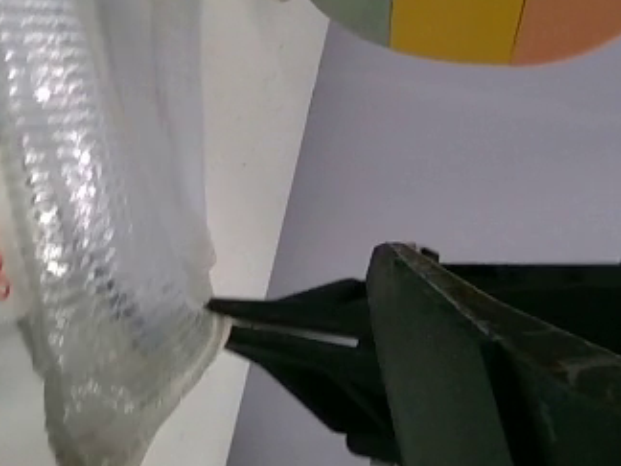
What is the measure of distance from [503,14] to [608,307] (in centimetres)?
31.3

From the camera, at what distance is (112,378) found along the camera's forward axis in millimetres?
138

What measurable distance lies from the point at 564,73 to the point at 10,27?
791mm

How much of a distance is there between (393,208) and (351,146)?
82mm

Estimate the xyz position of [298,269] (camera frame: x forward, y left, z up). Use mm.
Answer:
(851, 16, -40)

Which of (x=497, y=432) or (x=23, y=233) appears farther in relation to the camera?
(x=23, y=233)

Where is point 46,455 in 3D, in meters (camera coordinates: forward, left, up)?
(0.363, 0.129, -0.110)

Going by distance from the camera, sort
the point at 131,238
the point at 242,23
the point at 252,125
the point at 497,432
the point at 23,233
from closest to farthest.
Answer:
the point at 497,432 → the point at 23,233 → the point at 131,238 → the point at 242,23 → the point at 252,125

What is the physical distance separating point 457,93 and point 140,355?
2.444 ft

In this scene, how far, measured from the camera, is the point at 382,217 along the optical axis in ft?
2.77

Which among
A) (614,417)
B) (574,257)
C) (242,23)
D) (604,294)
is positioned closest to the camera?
(614,417)

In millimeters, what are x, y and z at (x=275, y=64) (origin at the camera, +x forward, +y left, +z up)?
(613, 29, 138)

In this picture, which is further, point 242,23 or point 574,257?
point 574,257

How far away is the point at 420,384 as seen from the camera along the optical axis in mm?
122

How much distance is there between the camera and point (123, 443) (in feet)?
0.43

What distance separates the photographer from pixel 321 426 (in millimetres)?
831

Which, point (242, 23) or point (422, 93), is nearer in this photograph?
point (242, 23)

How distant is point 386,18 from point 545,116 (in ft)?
1.23

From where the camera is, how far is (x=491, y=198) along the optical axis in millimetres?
830

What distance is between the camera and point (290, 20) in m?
0.63

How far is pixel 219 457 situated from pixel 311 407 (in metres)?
0.50

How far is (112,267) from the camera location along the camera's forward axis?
0.472ft

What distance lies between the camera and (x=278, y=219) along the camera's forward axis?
0.76m
